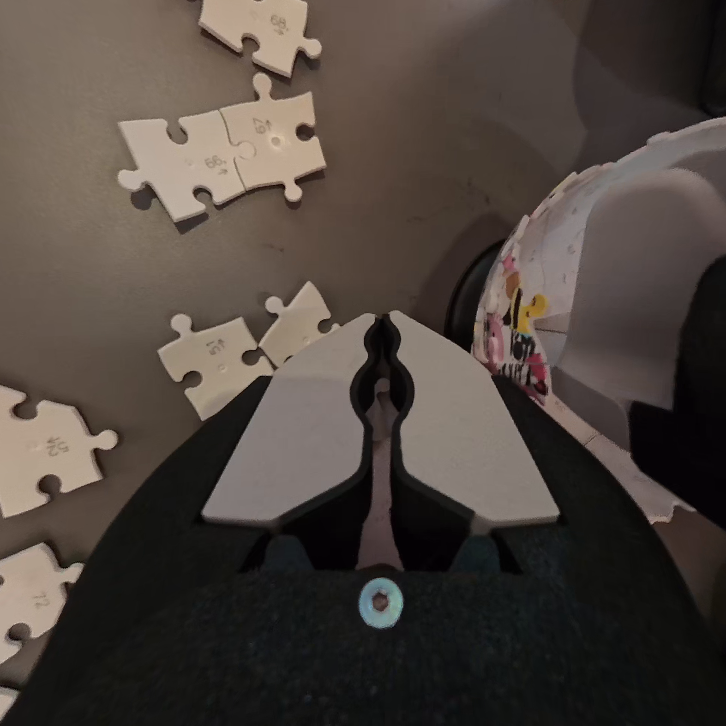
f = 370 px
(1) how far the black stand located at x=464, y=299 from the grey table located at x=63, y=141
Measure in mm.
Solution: Looks like 140 millimeters.
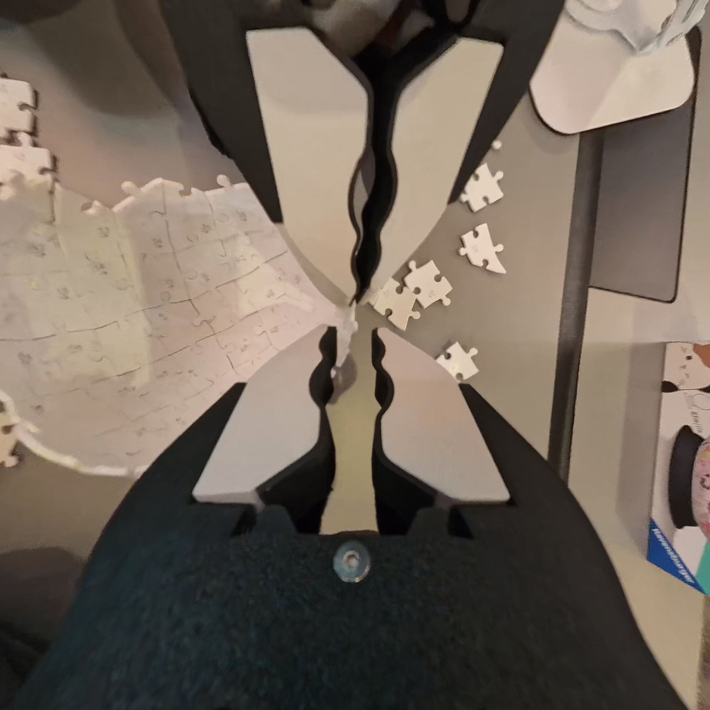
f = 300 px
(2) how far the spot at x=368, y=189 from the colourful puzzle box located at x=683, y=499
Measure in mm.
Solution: Looks like 335 millimeters.
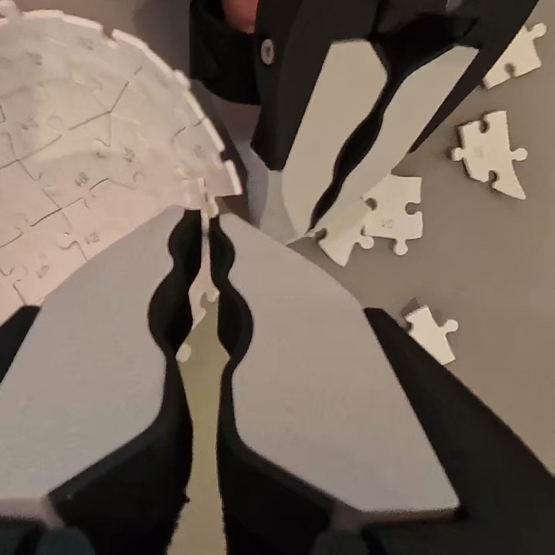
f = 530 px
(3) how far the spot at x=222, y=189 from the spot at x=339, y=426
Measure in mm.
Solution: Looks like 92 millimeters.
